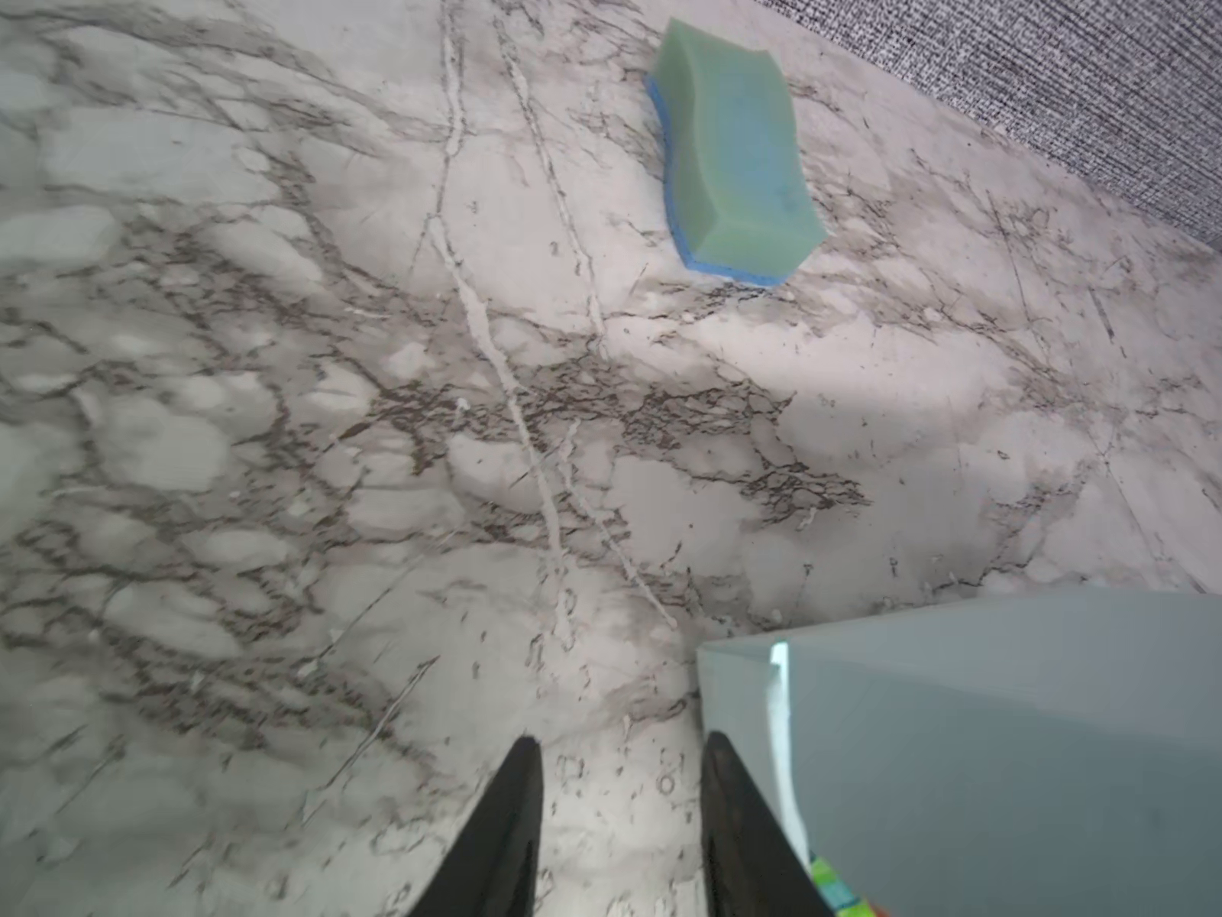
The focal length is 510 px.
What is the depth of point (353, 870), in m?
0.130
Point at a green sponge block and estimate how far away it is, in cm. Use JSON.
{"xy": [747, 231], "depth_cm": 21.8}
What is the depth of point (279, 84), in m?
0.189
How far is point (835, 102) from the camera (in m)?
0.333
